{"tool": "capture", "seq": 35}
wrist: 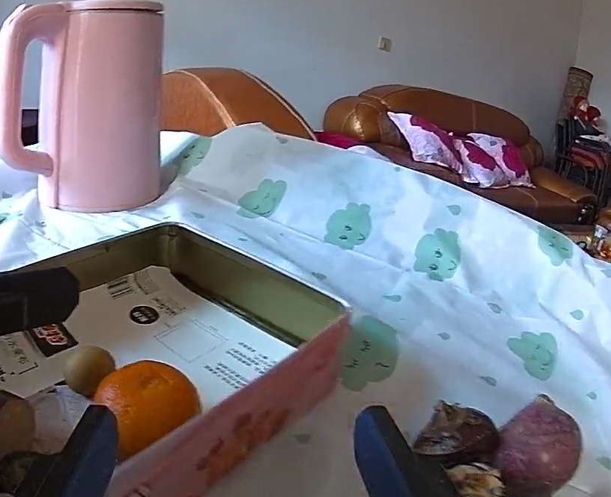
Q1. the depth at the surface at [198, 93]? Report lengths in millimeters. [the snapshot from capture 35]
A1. 1424

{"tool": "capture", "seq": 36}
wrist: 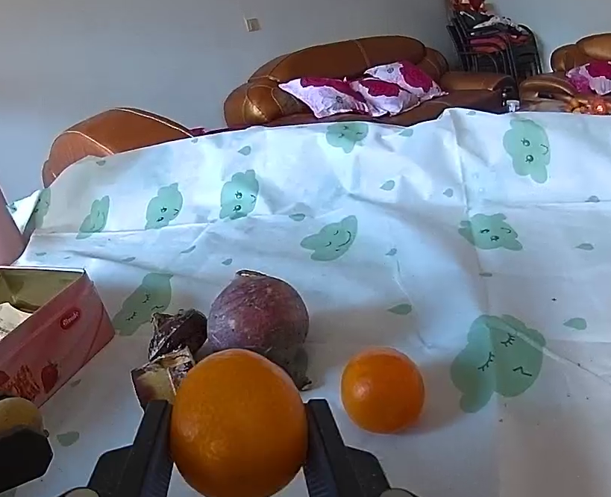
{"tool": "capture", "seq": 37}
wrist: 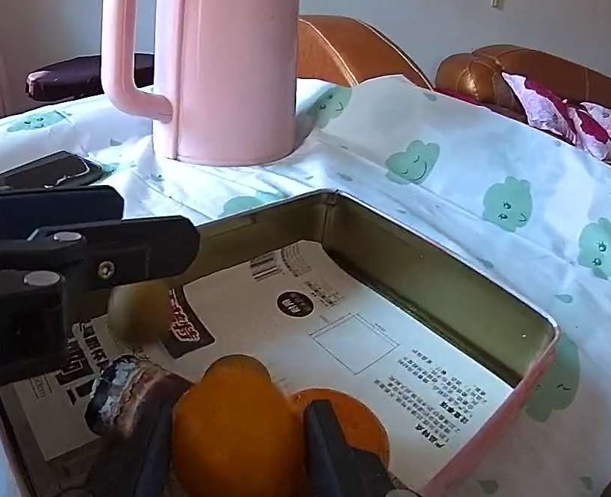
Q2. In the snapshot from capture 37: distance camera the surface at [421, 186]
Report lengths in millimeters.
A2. 392

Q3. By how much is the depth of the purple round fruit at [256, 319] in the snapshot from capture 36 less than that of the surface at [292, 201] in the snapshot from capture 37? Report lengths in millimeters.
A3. 35

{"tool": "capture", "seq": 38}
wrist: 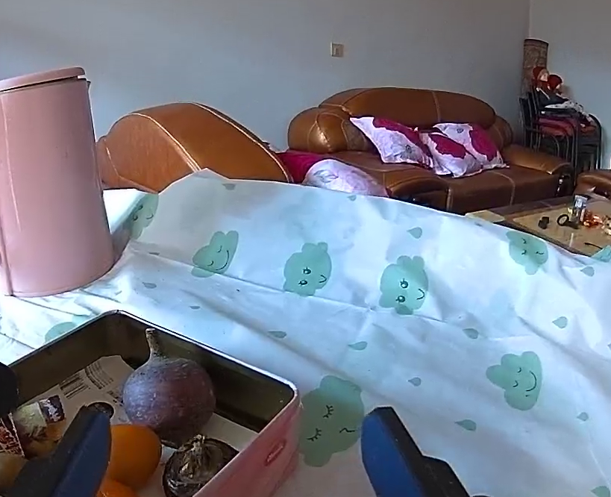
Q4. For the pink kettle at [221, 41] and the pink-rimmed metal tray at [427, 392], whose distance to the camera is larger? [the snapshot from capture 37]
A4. pink kettle

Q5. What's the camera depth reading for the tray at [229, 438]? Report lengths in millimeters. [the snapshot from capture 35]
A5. 169

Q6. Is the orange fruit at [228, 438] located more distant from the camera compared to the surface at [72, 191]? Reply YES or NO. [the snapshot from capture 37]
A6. NO.

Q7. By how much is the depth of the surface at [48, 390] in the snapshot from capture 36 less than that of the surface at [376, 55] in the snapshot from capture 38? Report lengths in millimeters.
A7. 2815

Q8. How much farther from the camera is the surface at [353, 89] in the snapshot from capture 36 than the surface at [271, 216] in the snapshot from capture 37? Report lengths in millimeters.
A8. 2458

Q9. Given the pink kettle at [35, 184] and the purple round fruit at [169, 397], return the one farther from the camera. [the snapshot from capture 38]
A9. pink kettle

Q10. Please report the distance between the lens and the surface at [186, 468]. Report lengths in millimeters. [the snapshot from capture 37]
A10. 94

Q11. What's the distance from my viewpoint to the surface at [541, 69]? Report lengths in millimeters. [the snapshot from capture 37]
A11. 2472

